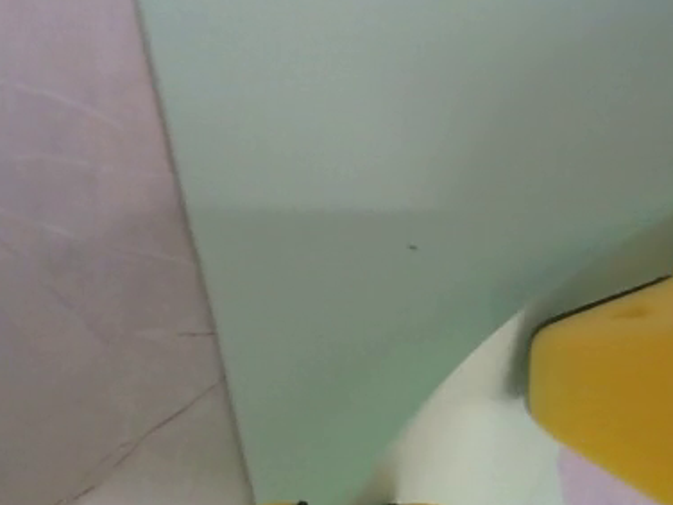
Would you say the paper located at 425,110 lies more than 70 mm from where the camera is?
yes
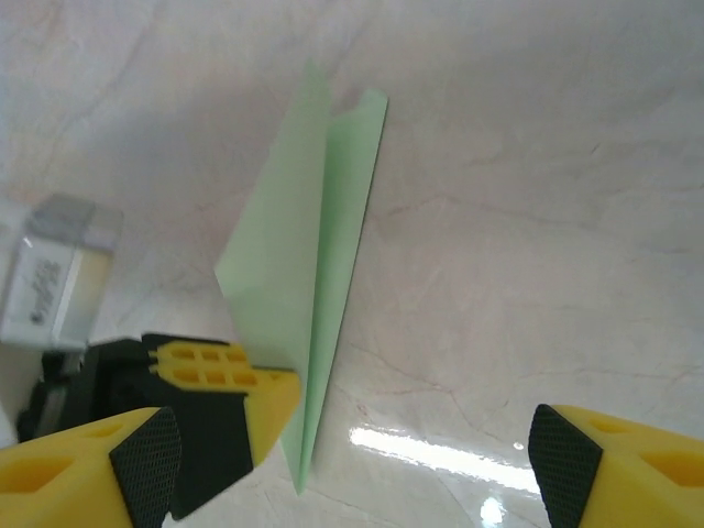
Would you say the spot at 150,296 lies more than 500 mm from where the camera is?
no
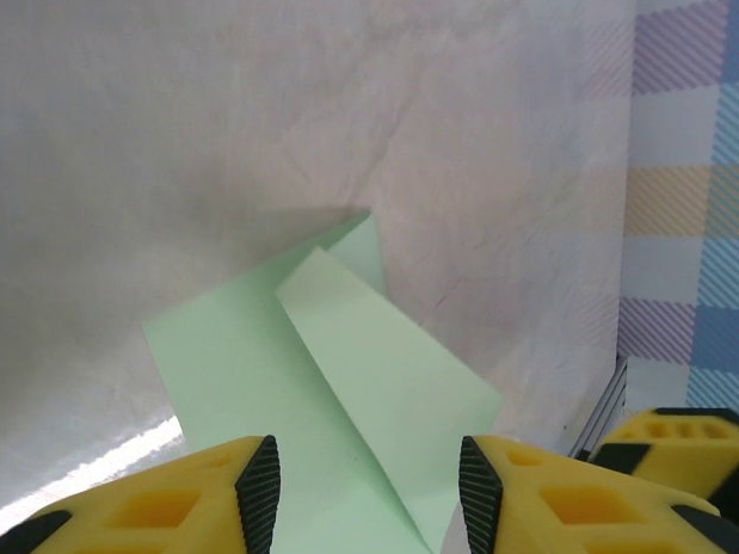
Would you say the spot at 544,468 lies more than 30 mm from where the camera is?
yes
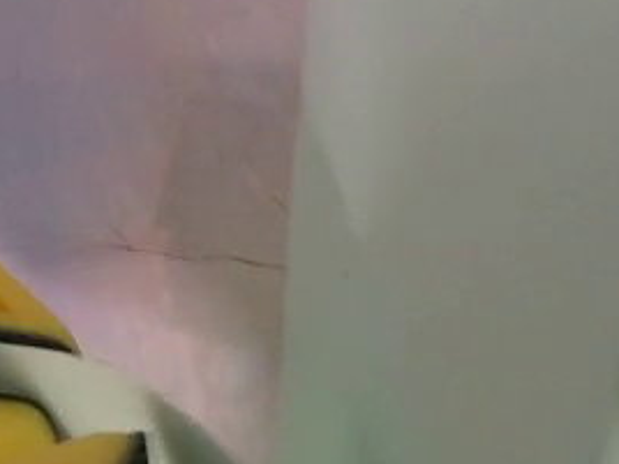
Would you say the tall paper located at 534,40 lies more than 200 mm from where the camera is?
no
